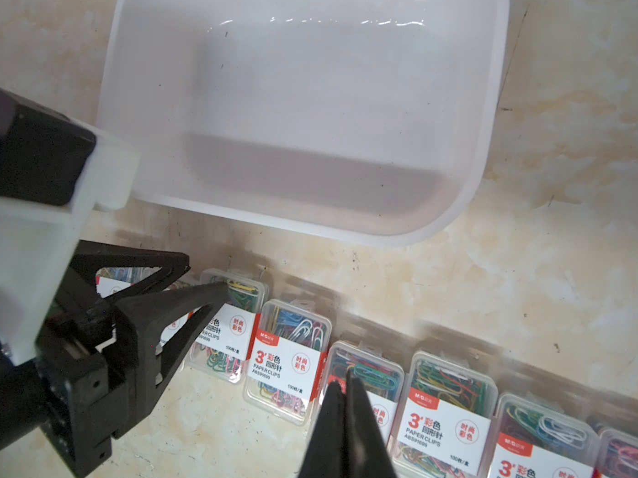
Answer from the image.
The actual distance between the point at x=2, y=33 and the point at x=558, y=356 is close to 58.9 cm.
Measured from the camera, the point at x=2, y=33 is 35.3 cm away.
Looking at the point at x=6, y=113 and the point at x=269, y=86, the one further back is the point at x=269, y=86.
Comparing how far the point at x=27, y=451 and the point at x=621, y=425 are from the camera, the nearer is the point at x=621, y=425.
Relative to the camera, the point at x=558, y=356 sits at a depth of 18.6 cm.
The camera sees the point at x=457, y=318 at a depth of 20.6 cm.
